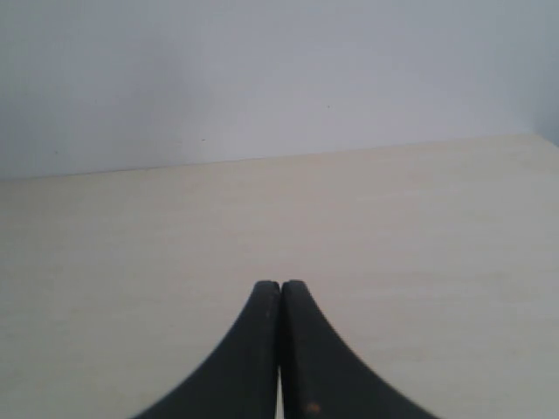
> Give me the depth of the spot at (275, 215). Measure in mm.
The depth is 560 mm.
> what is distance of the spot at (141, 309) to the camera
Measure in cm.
The depth is 42.4 cm.
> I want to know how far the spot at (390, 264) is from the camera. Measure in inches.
Somewhere near 17.8 in.
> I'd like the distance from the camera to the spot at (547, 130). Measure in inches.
That's 28.0 in.
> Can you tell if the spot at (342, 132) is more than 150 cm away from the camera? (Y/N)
N
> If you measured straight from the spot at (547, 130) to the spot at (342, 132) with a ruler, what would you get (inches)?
Straight line: 13.2 in.
